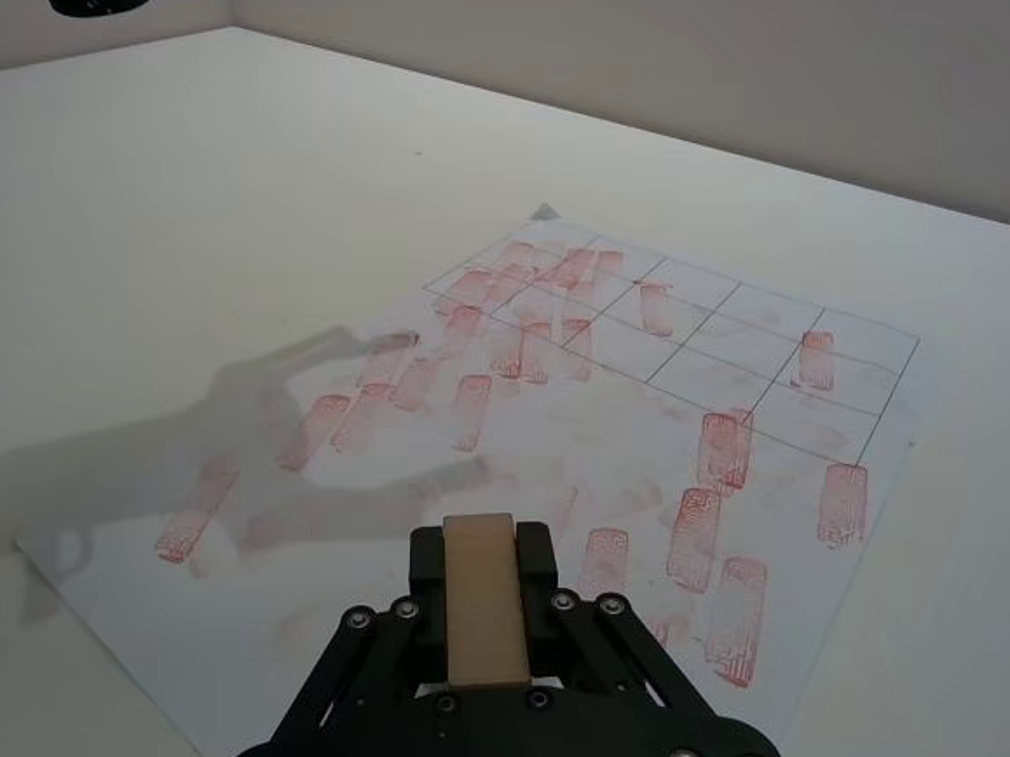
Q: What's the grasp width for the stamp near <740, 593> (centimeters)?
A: 1.4 centimeters.
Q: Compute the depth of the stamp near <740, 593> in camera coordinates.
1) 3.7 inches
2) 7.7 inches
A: 2) 7.7 inches
